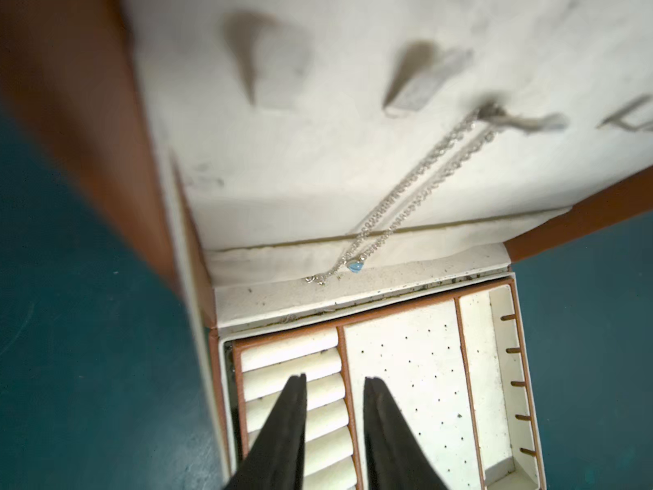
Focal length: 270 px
From where this photo was taken, how far away is the spot at (15, 243)?
A: 3.1 in
B: 13.5 in
C: 6.5 in
-> C
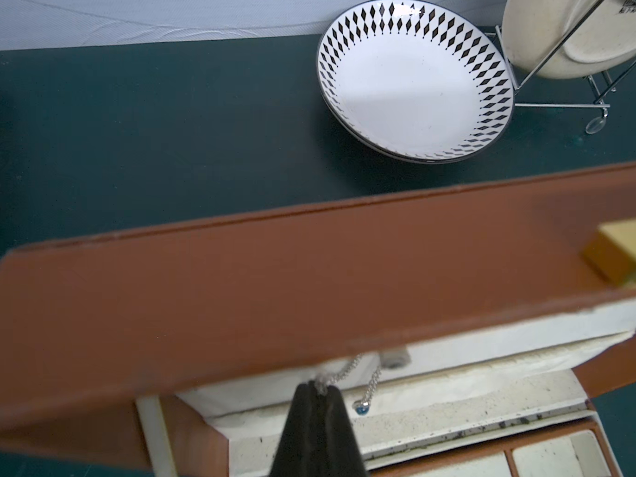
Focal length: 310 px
From where this photo was taken, how far away is the spot at (625, 109)?
A: 32.6 in
B: 21.5 in
C: 14.2 in
-> C
